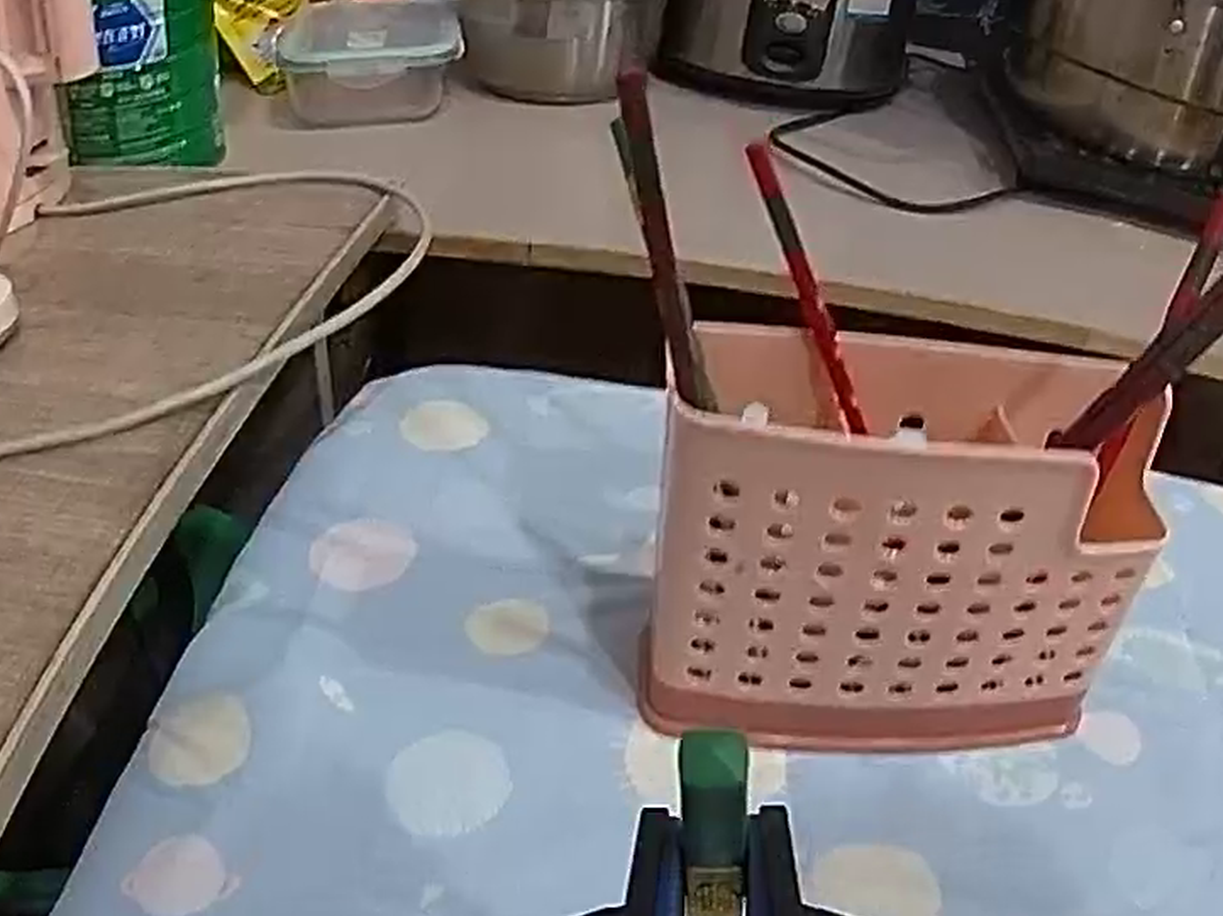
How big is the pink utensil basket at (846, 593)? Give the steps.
Actual size: about 15.9 cm
Opposite edges: (891, 750), (928, 342)
Apparent size = sqrt((928 - 891)^2 + (750 - 342)^2) = 410 px
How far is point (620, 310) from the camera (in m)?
0.67
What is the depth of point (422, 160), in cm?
69.8
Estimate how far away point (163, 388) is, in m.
0.42
